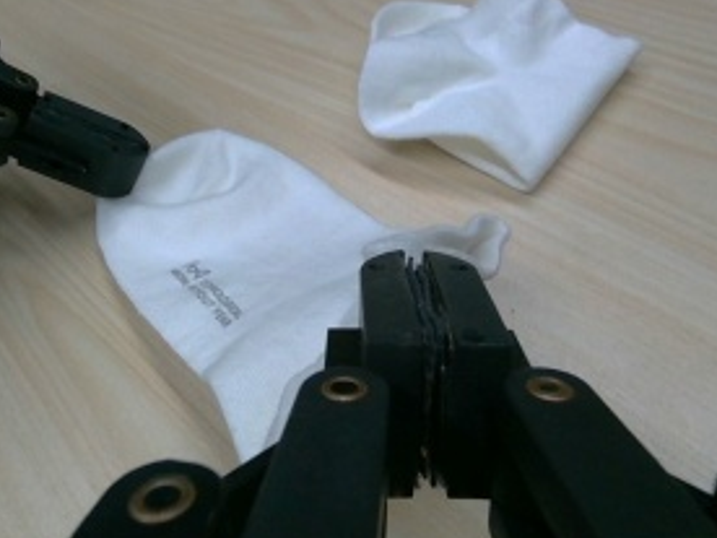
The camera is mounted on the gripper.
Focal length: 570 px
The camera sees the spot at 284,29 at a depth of 276 mm.
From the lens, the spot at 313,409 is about 66 mm away.
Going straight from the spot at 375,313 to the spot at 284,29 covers 234 mm.
